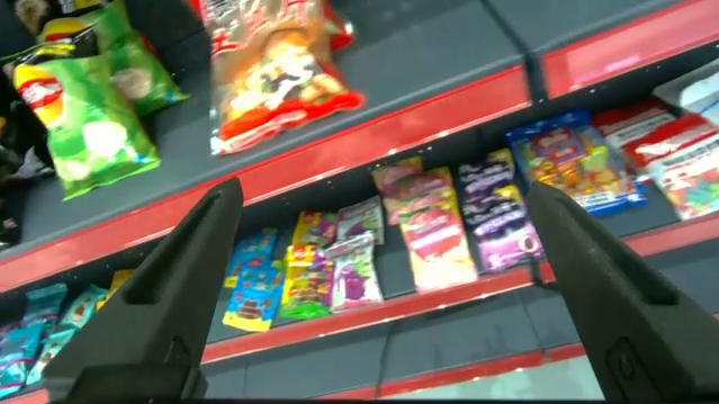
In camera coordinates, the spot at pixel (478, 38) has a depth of 38.4 cm.
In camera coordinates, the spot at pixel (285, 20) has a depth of 39.4 cm.
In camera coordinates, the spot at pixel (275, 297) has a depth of 78.4 cm.
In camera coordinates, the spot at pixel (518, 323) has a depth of 95.5 cm.
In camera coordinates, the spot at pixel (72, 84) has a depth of 45.2 cm.
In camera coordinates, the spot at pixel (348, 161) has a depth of 38.7 cm.
